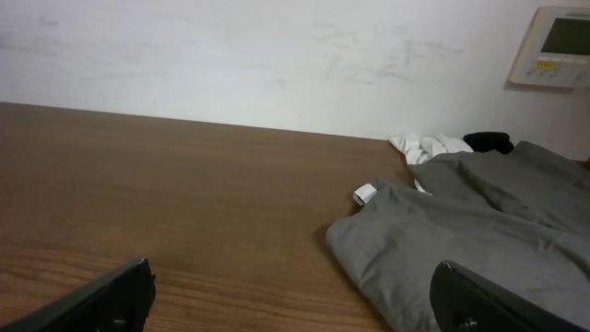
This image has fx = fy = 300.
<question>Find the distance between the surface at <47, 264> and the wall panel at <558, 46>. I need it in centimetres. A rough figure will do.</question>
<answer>81 cm</answer>
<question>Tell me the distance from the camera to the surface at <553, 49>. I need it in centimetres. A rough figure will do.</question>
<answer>52 cm</answer>
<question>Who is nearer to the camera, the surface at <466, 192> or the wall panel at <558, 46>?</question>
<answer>the surface at <466, 192></answer>
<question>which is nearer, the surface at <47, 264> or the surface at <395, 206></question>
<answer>the surface at <47, 264></answer>
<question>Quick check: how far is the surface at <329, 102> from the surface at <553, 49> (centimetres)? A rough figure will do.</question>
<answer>40 cm</answer>
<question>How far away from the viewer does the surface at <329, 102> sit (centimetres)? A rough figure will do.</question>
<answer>61 cm</answer>
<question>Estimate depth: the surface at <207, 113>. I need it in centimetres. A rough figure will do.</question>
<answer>64 cm</answer>
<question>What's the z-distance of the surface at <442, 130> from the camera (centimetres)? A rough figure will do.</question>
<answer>62 cm</answer>
